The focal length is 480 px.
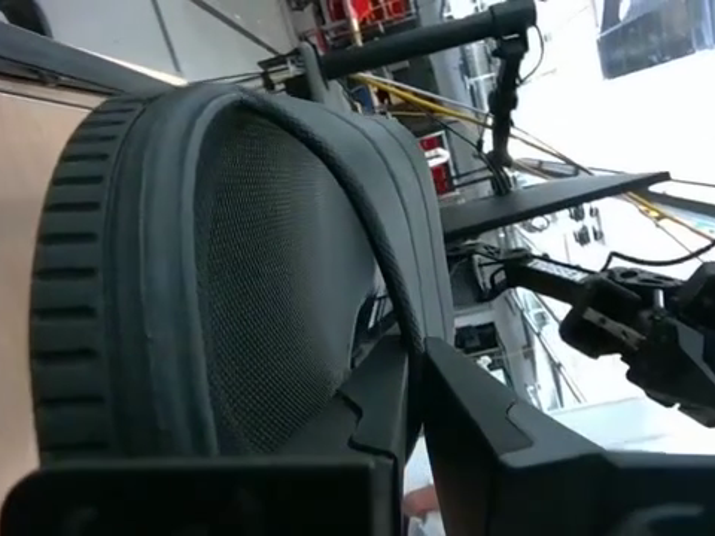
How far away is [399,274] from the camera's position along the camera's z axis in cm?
9.6

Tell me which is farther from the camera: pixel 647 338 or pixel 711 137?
pixel 711 137

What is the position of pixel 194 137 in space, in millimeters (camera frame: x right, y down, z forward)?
(-31, -25, 93)

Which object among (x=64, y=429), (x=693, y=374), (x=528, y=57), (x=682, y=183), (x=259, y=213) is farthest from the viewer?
(x=682, y=183)

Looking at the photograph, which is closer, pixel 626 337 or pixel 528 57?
pixel 626 337

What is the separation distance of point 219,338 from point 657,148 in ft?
12.134

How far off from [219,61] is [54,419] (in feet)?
11.558

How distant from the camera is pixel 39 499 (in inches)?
1.38

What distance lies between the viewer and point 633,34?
10.267 ft

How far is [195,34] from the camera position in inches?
115.32

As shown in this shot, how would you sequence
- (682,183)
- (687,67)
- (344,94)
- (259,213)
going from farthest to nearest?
1. (687,67)
2. (682,183)
3. (344,94)
4. (259,213)

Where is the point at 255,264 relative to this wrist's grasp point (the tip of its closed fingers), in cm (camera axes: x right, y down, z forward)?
(-3.8, -2.1, 1.3)

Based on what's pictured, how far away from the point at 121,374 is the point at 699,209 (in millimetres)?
2694

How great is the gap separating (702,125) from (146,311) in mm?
3441

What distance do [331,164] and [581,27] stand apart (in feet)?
14.227

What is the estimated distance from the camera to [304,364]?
0.429 feet

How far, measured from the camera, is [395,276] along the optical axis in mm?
95

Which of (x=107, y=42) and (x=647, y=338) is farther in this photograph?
(x=107, y=42)

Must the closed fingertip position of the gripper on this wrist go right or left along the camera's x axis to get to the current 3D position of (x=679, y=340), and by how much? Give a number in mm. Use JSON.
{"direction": "right", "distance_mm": 225}

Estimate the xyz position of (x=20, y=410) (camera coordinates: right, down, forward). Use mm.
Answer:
(-100, 42, 144)

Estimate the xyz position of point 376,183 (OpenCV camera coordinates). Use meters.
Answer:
(0.004, -0.019, 0.111)

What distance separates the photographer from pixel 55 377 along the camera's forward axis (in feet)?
0.252

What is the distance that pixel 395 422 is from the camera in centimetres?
6.6

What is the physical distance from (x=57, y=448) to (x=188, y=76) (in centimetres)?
295.1

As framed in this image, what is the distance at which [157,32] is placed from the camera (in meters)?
2.483

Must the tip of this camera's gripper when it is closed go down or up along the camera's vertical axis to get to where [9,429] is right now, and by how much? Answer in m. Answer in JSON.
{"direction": "down", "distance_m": 0.026}

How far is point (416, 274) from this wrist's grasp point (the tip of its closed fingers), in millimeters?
21
